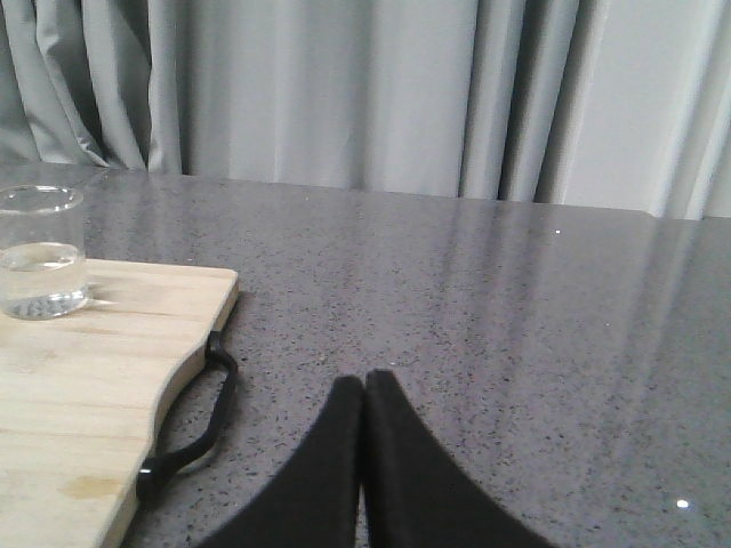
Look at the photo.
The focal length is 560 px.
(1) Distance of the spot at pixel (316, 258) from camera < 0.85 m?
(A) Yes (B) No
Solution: A
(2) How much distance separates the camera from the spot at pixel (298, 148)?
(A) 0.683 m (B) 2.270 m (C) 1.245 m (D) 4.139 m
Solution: A
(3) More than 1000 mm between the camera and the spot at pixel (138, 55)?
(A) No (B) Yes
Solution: A
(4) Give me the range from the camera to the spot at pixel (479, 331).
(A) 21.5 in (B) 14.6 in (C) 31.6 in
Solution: B
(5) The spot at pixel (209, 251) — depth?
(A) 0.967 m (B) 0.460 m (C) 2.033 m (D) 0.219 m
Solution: B
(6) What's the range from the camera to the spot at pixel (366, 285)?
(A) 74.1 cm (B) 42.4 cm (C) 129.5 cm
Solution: B
